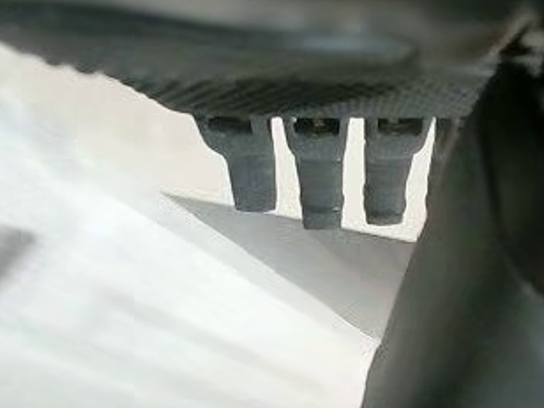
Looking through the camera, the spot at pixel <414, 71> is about 6 cm away.
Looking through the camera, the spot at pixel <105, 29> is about 6 cm away.
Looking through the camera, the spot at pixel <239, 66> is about 7 cm away.
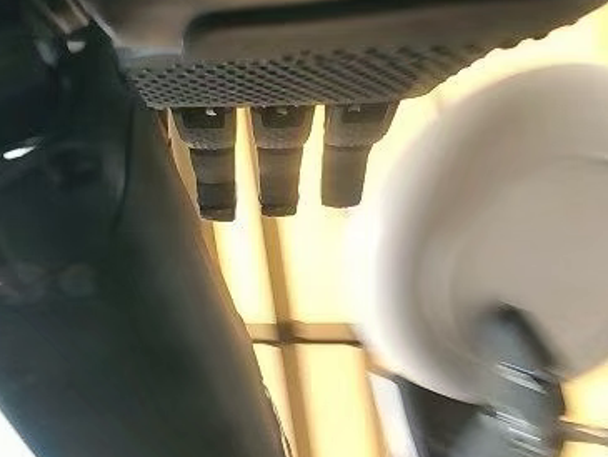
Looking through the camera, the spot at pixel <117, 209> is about 5 cm away.
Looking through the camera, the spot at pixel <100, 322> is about 6 cm away.
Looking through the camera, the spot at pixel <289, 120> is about 12 cm away.
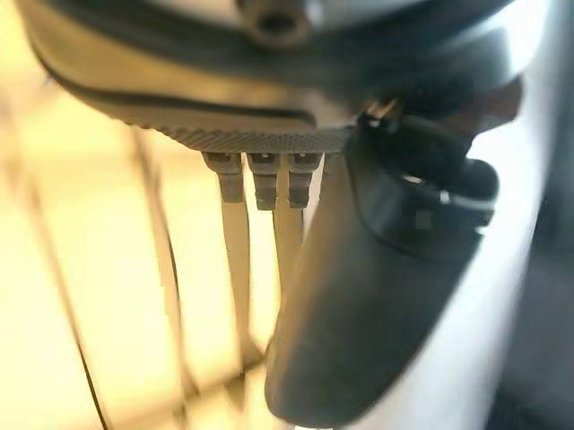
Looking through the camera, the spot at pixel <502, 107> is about 7 cm away.
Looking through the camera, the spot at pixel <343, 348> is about 7 cm away.
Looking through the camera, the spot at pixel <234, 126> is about 7 cm away.
